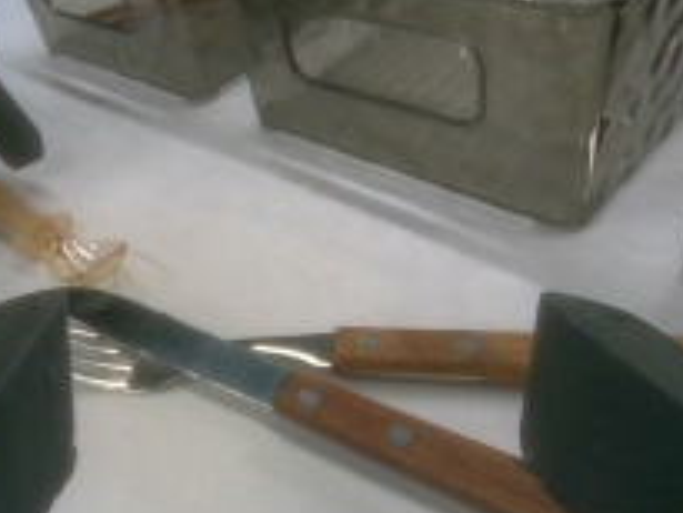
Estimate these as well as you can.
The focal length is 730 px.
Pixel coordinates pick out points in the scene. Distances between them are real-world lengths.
**Now find how far pixel column 414, row 124 is from pixel column 98, row 148.**
The distance from pixel column 98, row 148 to pixel column 414, row 124 is 0.155 m.

**Between pixel column 98, row 148 and pixel column 414, row 124, what's closest to the camera?**
Measured from the camera, the closer of pixel column 98, row 148 and pixel column 414, row 124 is pixel column 414, row 124.

**how far apart pixel column 71, row 194 and pixel column 111, row 211**
distance from pixel column 71, row 194 to pixel column 111, row 211 is roughly 0.028 m

**what depth is pixel column 168, row 354 at**
Looking through the camera, pixel column 168, row 354 is about 0.218 m away.

